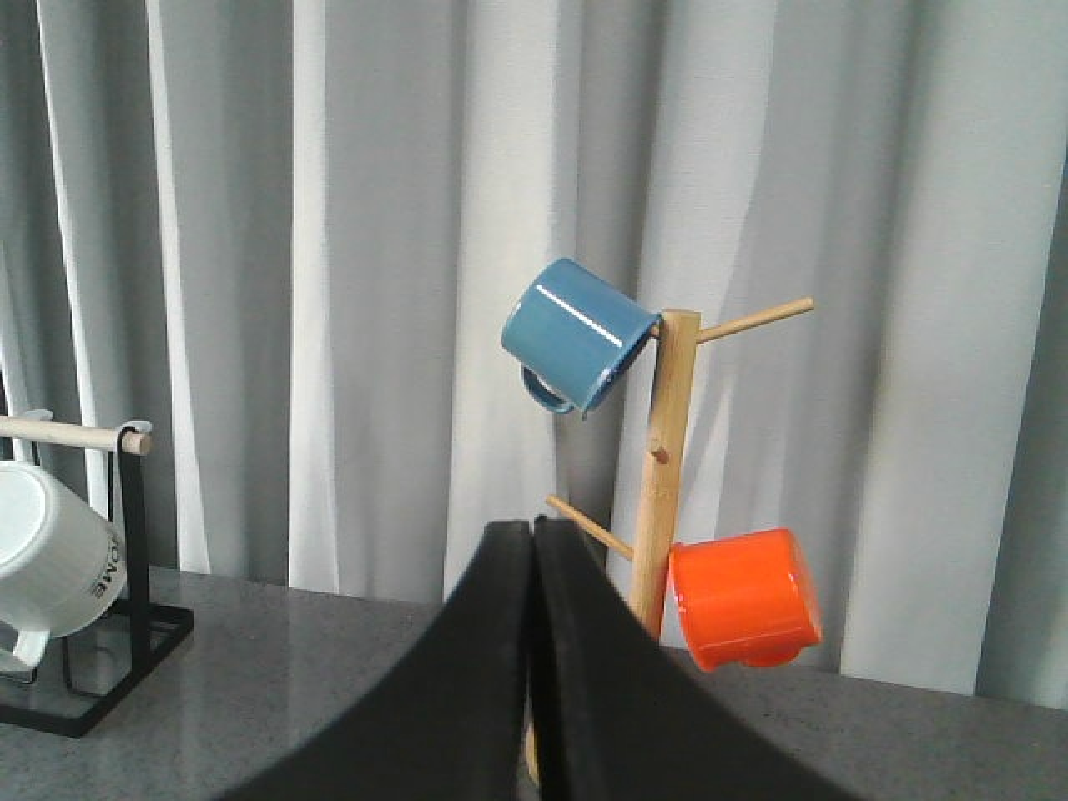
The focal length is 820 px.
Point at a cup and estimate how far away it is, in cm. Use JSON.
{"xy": [576, 332], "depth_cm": 44.2}
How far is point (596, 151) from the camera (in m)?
0.588
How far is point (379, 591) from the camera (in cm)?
70.2
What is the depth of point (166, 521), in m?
0.727
